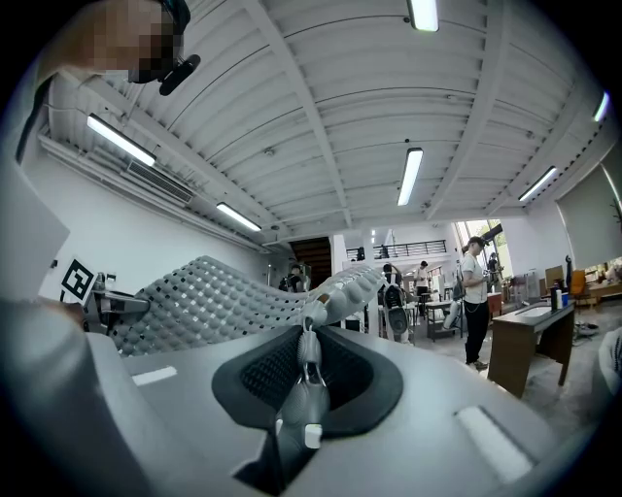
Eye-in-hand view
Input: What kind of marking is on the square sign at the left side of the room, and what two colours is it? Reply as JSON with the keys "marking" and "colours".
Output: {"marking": "square black-and-white fiducial code", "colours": ["black", "white"]}
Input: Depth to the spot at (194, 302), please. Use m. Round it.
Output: about 0.3 m
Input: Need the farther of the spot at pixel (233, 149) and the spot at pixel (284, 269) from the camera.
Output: the spot at pixel (284, 269)
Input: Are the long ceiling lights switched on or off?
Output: The ceiling lights are switched on.
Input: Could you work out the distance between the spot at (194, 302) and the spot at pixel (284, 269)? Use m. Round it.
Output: about 5.1 m
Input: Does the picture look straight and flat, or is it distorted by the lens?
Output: It is strongly distorted by a fisheye lens, with curved lines and dark corners.
